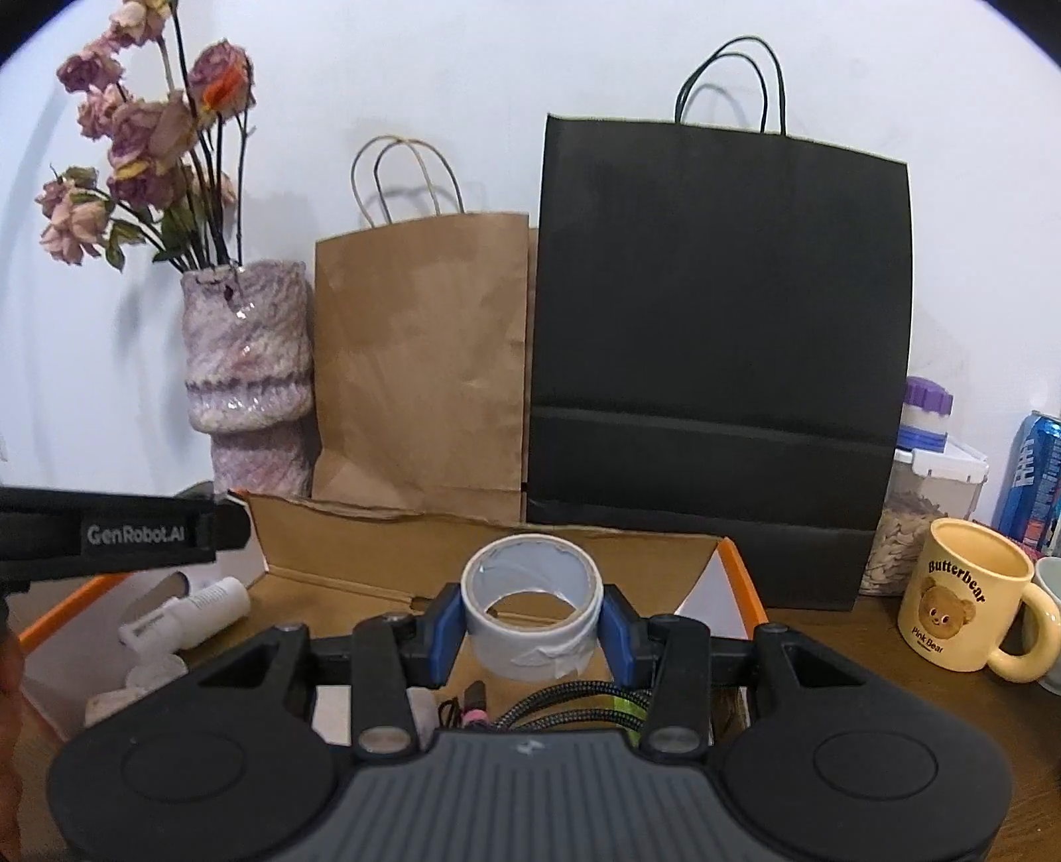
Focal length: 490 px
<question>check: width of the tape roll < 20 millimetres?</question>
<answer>No</answer>
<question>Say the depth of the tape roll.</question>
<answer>Approx. 155 millimetres</answer>
